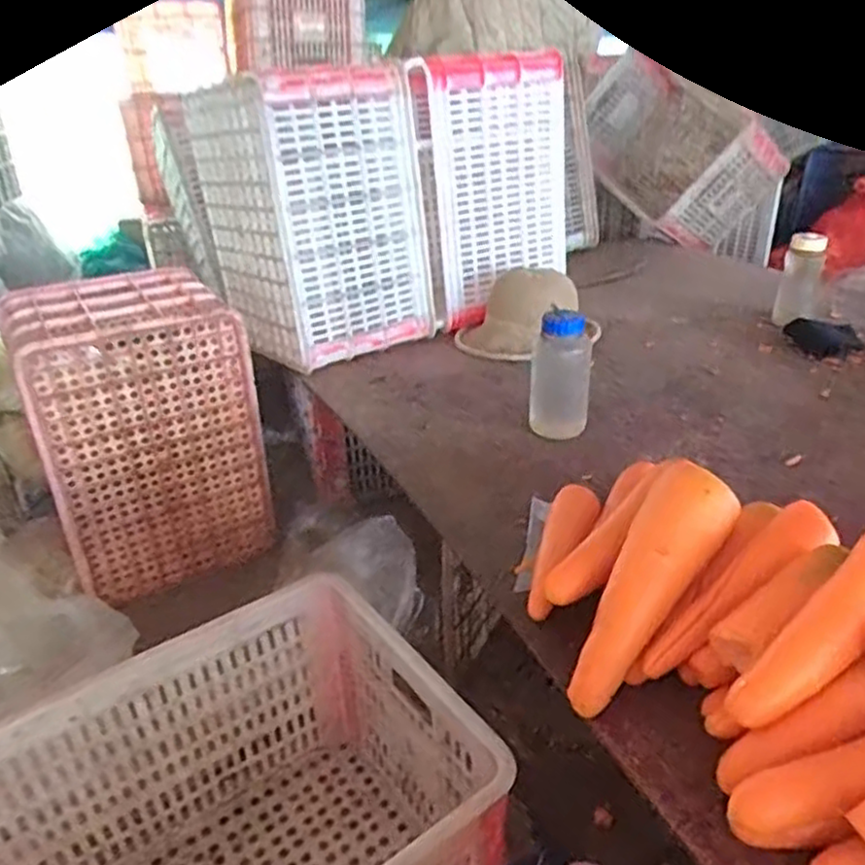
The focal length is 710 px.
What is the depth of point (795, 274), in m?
1.32
